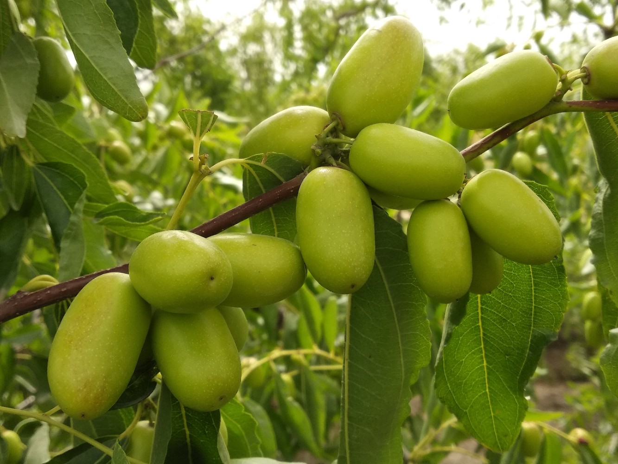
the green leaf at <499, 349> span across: 0.031 m
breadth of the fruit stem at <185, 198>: 0.002 m
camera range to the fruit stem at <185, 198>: 0.221 m
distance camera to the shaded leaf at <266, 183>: 0.244 m
